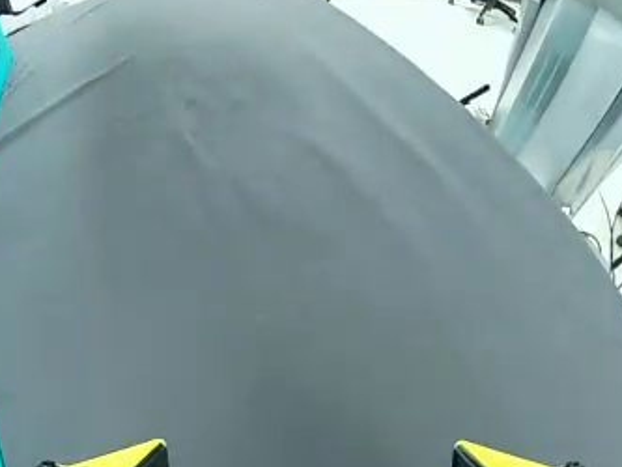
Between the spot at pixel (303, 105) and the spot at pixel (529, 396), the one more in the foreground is the spot at pixel (529, 396).
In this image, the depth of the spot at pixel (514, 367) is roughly 11.9 inches.
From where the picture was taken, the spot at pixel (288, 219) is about 14.9 inches away.
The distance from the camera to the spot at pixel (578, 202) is 30.1 inches.
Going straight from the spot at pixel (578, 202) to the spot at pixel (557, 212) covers 18.5 inches.
